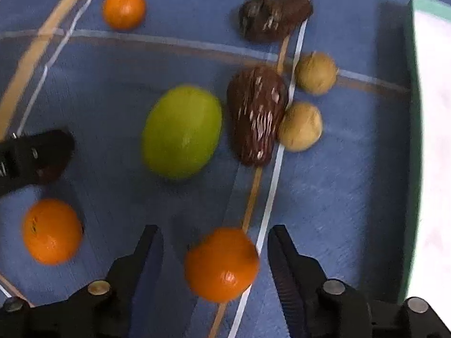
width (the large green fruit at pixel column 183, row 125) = 0.038 m
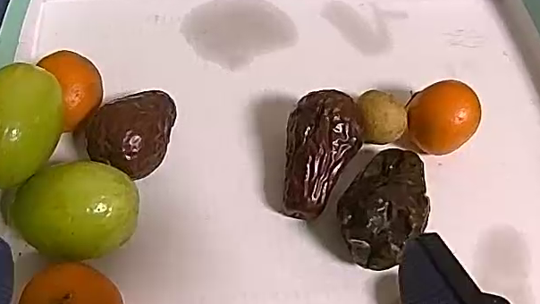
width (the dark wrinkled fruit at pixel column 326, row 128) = 0.028 m
